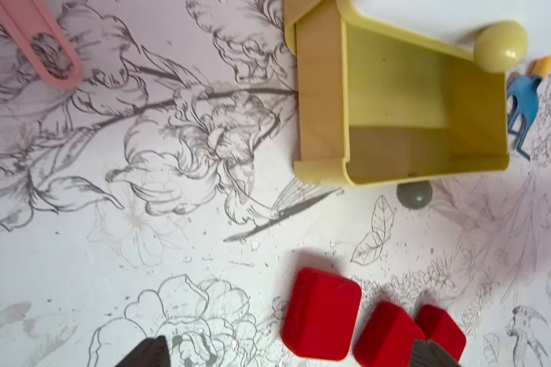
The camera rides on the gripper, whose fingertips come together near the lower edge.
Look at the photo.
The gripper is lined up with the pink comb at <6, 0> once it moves 14.3 centimetres to the left and 9.4 centimetres up.
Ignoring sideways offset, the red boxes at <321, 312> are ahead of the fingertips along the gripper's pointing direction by 10.1 centimetres.
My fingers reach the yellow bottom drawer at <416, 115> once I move 12.1 centimetres to the right, 0.4 centimetres up and 23.8 centimetres forward.
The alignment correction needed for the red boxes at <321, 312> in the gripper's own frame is 2.1 centimetres to the right and 9.6 centimetres down.
